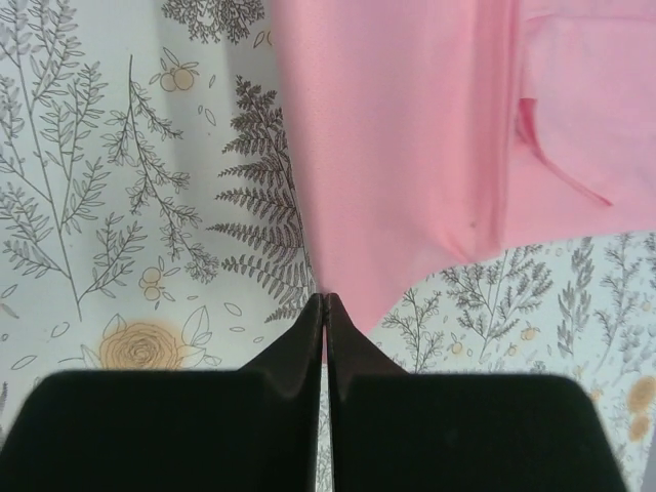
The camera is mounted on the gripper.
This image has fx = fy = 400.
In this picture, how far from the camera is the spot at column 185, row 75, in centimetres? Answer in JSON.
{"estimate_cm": 20.3}
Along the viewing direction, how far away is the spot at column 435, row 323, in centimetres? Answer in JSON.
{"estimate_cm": 28.9}
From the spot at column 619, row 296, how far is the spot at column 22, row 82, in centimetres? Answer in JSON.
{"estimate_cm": 44.2}
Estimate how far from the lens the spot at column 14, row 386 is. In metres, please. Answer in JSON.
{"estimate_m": 0.211}
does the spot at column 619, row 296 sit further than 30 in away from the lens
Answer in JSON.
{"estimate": false}
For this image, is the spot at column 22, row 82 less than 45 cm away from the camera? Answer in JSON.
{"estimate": true}
